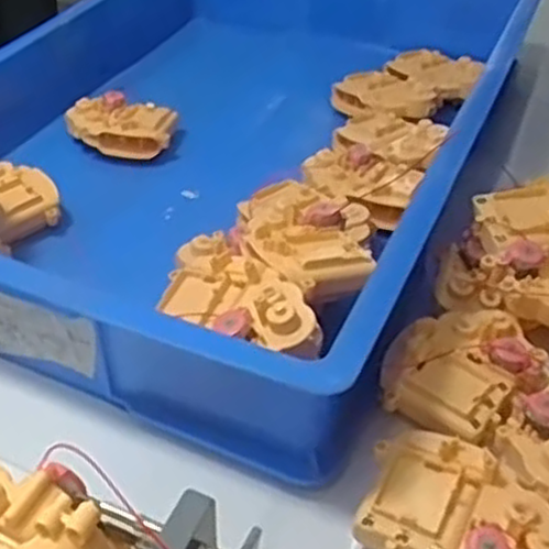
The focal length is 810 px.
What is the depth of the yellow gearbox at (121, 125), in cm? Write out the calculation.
Edges: (66, 110), (170, 145)
Actual span ~ 9.9 cm
Apparent span = sqrt((170 - 66)**2 + (145 - 110)**2) = 110 px
Depth = focal length * actual span / apparent span = 810 * 9.9 / 110 = 72.9 cm
